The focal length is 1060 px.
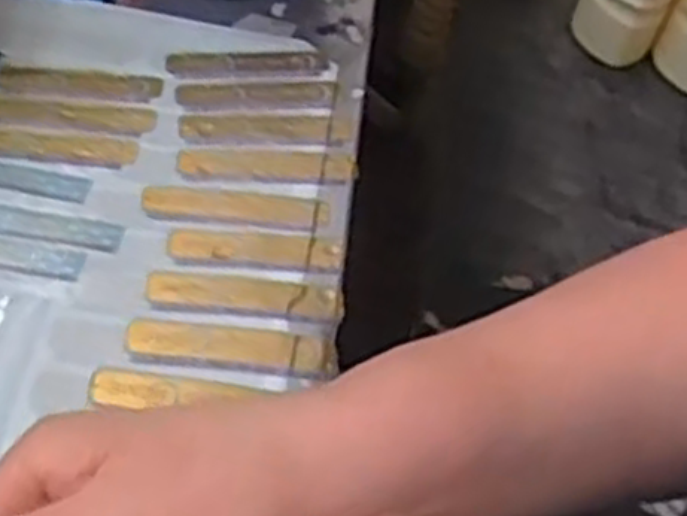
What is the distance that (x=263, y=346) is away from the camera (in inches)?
18.67

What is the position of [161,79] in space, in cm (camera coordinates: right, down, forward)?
(-10.2, -10.0, 58.4)

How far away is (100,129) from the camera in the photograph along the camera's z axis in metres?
0.55

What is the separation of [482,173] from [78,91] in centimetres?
51.2

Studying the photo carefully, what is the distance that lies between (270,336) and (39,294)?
0.11 metres

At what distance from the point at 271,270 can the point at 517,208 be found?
0.49 m

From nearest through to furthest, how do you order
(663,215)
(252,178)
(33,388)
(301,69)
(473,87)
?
1. (33,388)
2. (252,178)
3. (301,69)
4. (663,215)
5. (473,87)

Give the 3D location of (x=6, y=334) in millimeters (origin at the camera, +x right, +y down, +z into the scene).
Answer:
(-148, 34, 453)

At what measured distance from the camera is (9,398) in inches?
17.14

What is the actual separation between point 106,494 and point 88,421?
34 mm

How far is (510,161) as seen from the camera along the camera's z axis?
995mm

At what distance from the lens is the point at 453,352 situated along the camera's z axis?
0.35 m

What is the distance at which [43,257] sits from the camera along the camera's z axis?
490 mm

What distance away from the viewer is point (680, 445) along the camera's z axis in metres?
0.37

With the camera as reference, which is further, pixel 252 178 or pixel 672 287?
pixel 252 178

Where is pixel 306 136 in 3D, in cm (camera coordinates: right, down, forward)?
(-2.1, -6.5, 56.9)

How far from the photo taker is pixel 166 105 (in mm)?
569

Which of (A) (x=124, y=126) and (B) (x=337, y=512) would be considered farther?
(A) (x=124, y=126)

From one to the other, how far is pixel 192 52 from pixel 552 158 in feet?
1.57

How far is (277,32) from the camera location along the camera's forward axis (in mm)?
618

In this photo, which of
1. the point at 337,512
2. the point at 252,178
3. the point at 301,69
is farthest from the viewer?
the point at 301,69

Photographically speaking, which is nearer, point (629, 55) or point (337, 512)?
point (337, 512)

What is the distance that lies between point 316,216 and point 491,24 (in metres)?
0.72
